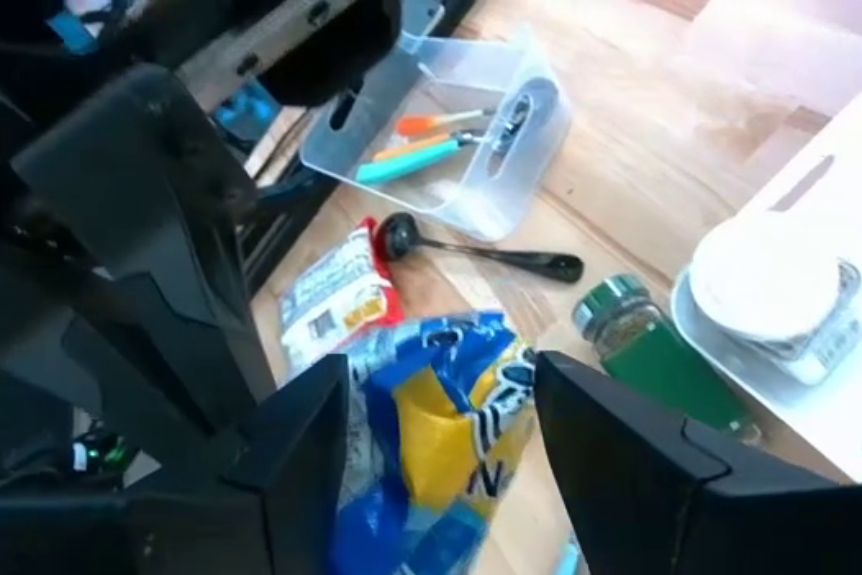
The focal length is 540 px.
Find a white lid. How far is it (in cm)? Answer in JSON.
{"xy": [762, 272], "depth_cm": 18.7}
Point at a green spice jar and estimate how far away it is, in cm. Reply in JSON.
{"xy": [646, 357], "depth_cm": 27.0}
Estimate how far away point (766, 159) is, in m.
0.299
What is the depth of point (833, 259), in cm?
17.5
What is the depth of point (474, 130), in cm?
44.4
